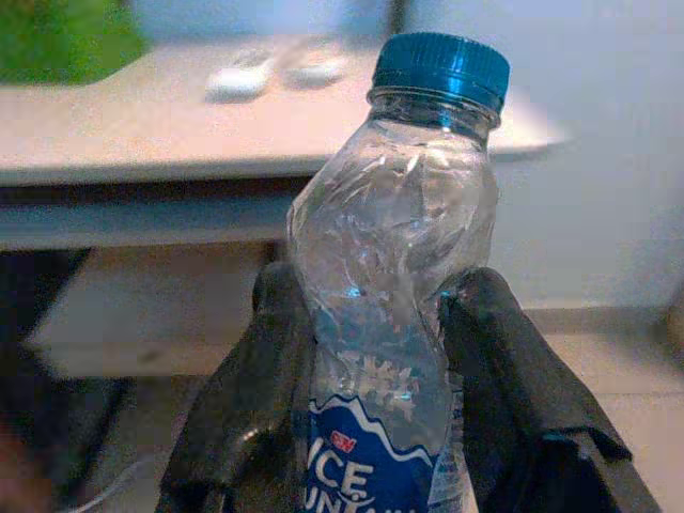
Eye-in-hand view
How far back from the lens is the point at (381, 434)?
Options: 0.082 m | 0.134 m | 0.218 m
0.082 m
What is the distance between the camera and the point at (117, 491)?
Options: 0.810 m | 1.407 m
0.810 m
does the point at (419, 280) sit further than 0.1 m away from the lens
Options: Yes | No
No
I want to know how far the point at (391, 280) is from the camera.
Options: 0.083 m | 0.117 m
0.083 m
Please tell me the depth of the point at (373, 300) as seen from the camera.
Options: 0.029 m | 0.018 m | 0.083 m | 0.050 m
0.083 m
How far is the point at (4, 135) from me, looking through this camera?
Options: 0.356 m | 1.270 m | 0.831 m | 0.544 m
0.356 m
